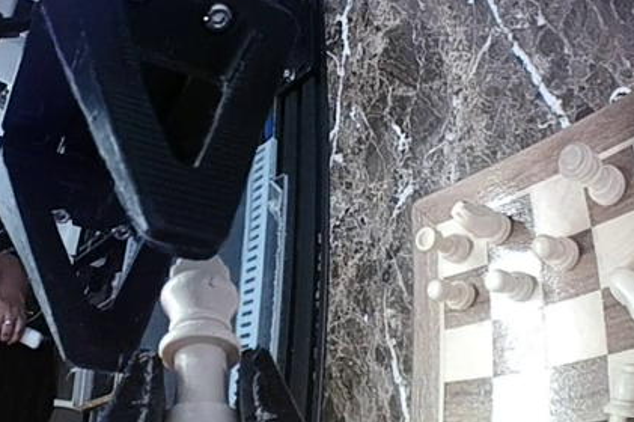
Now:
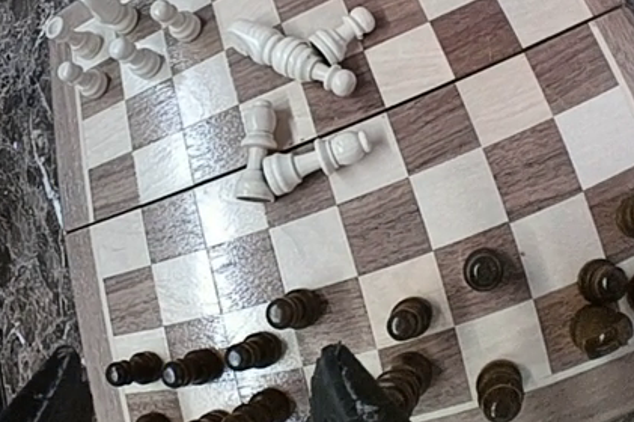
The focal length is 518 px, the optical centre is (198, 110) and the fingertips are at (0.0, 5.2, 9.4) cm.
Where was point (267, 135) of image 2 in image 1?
[630, 405]
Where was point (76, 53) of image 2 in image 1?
[444, 260]
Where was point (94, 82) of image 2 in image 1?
[462, 296]
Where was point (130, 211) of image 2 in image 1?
out of view
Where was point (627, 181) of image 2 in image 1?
out of view
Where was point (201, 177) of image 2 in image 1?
out of view
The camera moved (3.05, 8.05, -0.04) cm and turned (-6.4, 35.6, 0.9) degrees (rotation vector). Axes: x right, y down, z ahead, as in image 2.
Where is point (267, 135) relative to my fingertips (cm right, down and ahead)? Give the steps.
Match in image 1: (630, 405)
Lens distortion: too large to triangulate
Depth by eye: about 20.9 cm
Right of the camera = (x - centre x) * depth / focal length = (267 - 198) * 20.9 / 518 = 2.8 cm
Down from the camera = (y - centre y) * depth / focal length = (135 - 110) * 20.9 / 518 = 1.0 cm
Offset = (right, down, depth) - fingertips = (2.8, 1.0, 20.9) - (0.0, 5.2, 9.4) = (2.8, -4.2, 11.5) cm
Between the fingers? no
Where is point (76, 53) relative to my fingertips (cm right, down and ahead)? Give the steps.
Match in image 1: (444, 260)
Lens distortion: too large to triangulate
Depth by eye: about 28.8 cm
Right of the camera: about -7.0 cm
Down from the camera: about -3.2 cm
Offset = (right, down, depth) - fingertips = (-7.0, -3.2, 28.8) - (0.0, 5.2, 9.4) = (-7.0, -8.4, 19.4) cm
Between the fingers? no
